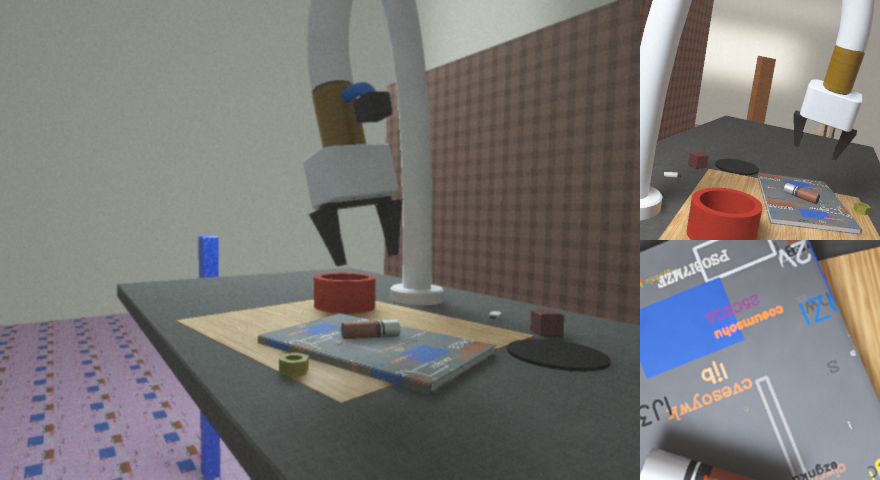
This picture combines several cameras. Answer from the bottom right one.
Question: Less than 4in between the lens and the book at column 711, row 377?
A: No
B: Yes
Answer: A

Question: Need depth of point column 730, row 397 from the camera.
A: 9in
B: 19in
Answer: A

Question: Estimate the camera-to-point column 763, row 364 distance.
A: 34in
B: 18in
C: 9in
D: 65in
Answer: C

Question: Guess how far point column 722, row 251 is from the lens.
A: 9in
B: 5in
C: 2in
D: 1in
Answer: A

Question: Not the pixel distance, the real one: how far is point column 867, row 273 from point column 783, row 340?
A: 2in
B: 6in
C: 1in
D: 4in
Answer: A

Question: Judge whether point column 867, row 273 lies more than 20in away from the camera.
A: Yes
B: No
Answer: B

